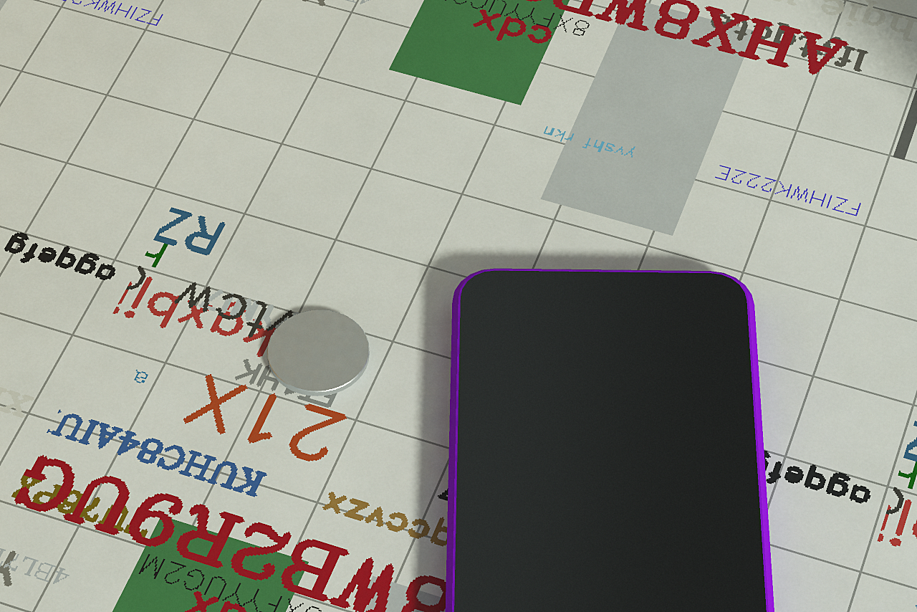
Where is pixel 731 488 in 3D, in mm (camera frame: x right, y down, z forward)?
(62, 42, 599)

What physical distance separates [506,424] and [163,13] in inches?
6.52

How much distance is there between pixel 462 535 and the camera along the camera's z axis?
0.59m

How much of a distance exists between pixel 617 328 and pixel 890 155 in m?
0.10

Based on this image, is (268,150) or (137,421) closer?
(137,421)

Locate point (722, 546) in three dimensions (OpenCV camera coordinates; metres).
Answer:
(0.059, 0.054, 0.590)

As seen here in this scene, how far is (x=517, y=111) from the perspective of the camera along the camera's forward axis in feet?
2.23

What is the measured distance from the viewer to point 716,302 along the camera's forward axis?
24.87 inches

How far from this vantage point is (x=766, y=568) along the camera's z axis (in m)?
0.59

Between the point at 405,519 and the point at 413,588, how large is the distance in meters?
0.02

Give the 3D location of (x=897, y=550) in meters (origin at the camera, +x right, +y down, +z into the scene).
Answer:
(0.100, 0.056, 0.599)

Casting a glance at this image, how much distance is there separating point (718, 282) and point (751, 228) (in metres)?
0.03

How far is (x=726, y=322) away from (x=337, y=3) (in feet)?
0.49

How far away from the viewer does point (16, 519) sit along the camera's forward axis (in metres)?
0.60

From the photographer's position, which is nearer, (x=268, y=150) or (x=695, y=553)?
(x=695, y=553)

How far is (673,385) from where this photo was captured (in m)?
0.62

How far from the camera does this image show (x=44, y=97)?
0.68 m

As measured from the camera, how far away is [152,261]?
650 mm

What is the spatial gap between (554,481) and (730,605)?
0.05 meters

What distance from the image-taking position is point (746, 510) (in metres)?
0.60

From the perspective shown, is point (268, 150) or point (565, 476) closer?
point (565, 476)
